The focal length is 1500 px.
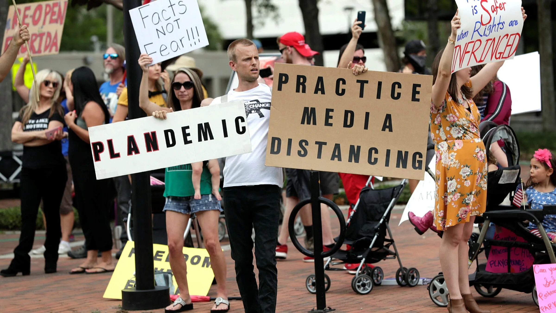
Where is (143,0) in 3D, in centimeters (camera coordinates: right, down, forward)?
(-153, -178, 1709)

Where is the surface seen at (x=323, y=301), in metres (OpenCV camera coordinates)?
(0.36, 1.12, 11.65)

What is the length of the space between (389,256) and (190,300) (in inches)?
220

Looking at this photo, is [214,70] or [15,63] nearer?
[15,63]

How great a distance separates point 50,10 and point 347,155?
9.94 m

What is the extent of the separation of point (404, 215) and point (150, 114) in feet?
10.2

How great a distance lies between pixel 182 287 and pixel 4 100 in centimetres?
1891

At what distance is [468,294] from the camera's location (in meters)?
11.2

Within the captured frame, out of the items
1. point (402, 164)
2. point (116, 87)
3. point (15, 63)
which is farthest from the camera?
point (15, 63)

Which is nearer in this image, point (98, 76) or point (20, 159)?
point (20, 159)

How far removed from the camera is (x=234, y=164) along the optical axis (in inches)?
412

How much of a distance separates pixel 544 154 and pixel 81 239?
11.6 metres

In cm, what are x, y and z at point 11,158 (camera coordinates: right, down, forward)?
(-550, 4, 3094)

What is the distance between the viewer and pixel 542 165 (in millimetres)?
12164

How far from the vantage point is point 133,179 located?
12578 millimetres

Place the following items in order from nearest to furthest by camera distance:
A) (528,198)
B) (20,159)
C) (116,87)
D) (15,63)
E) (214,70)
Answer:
(528,198), (116,87), (20,159), (15,63), (214,70)

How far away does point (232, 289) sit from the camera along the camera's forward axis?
14391 millimetres

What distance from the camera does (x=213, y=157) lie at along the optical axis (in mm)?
10695

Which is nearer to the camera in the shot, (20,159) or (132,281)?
(132,281)

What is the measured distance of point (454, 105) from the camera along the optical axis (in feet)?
35.6

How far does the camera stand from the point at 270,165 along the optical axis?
10133 mm

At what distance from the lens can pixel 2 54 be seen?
12383 millimetres

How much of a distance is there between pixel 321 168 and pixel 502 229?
2369 mm
